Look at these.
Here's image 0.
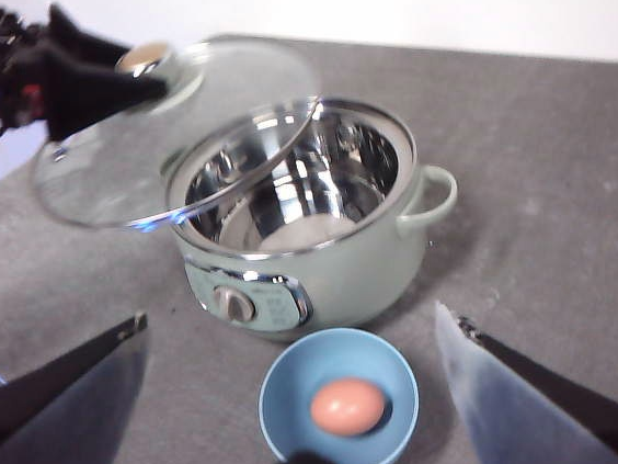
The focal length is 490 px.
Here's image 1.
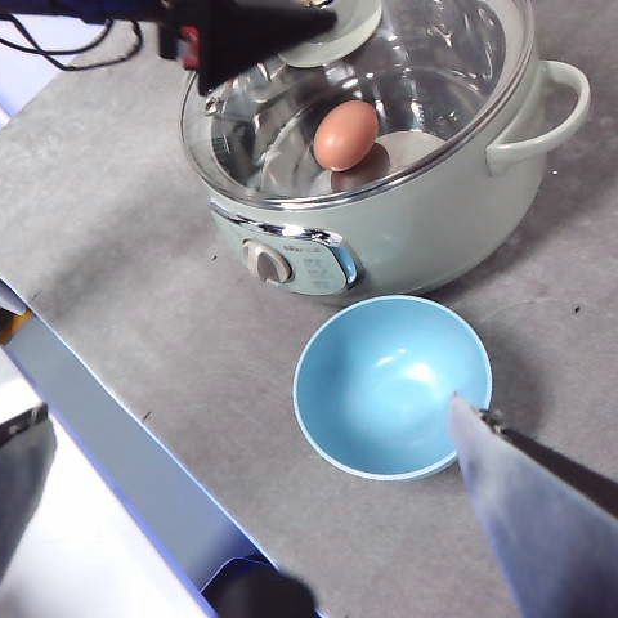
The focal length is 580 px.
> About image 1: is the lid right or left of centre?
Right
